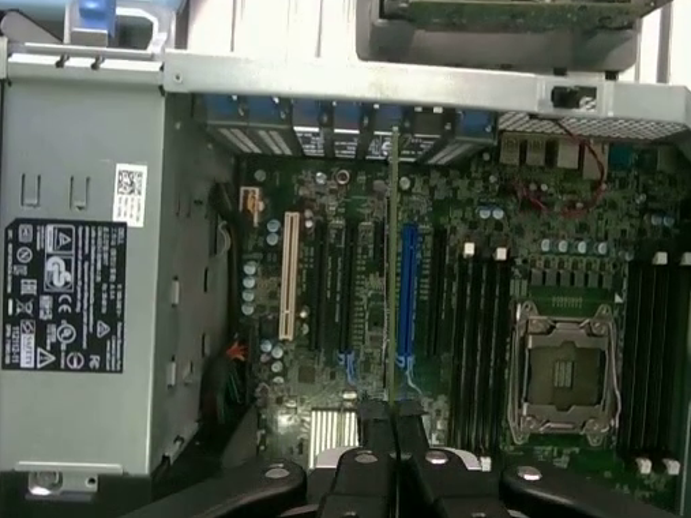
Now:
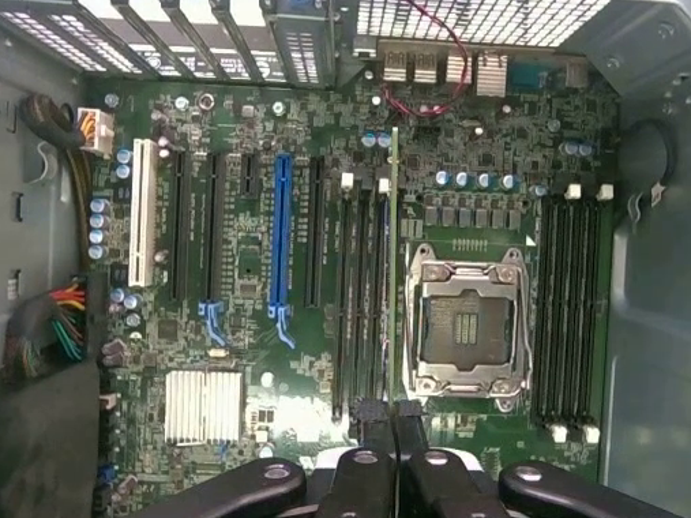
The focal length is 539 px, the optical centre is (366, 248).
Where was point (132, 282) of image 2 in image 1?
[282, 336]
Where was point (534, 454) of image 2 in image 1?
[619, 482]
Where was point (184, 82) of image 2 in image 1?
[323, 160]
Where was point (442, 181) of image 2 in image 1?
[546, 248]
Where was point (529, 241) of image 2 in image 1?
[617, 299]
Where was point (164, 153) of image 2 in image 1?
[309, 223]
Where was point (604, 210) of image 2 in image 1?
[682, 272]
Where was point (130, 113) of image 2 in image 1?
[275, 186]
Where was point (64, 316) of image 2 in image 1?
[233, 368]
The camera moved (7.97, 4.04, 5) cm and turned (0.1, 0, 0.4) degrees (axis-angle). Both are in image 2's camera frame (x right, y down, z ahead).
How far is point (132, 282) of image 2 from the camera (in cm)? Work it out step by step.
Match in image 1: (282, 336)
Lens distortion: small
Corrected for the turn = (282, 336) rotated by (-0.1, 0, -0.4) degrees = (283, 338)
Parallax in x = 283 - 132 = 151 px
Pixels from centre = 283 - 366 = -83 px
Depth = (focal length * move right - pixels from centre * move ahead) / parallax = (539 * 7.97 - (-83) * 5) / 151 = (4295.83 - (-415)) / 151 = 4710.83 / 151 = 31.2 cm
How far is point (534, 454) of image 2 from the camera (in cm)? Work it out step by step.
Match in image 1: (619, 482)
Lens distortion: small
Corrected for the turn = (619, 482) rotated by (-0.1, 0, -0.4) degrees = (621, 481)
Parallax in x = 621 - 534 = 87 px
Pixels from centre = 621 - 366 = 255 px
Depth = (focal length * move right - pixels from centre * move ahead) / parallax = (539 * 7.97 - 255 * 5) / 87 = (4295.83 - 1275) / 87 = 3020.83 / 87 = 34.7 cm
